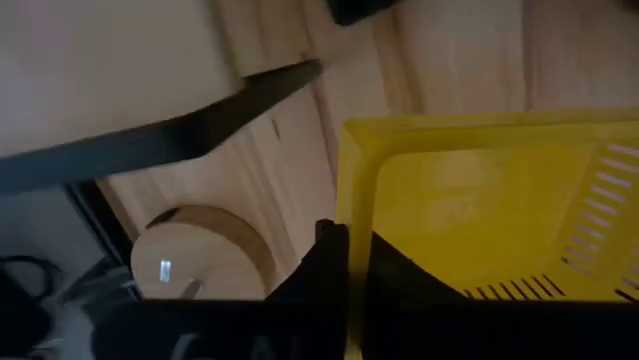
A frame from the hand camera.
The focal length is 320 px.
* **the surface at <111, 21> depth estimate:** 10 centimeters.
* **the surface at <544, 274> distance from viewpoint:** 17 centimeters.
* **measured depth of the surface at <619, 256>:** 15 centimeters.
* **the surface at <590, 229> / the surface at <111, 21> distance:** 22 centimeters.
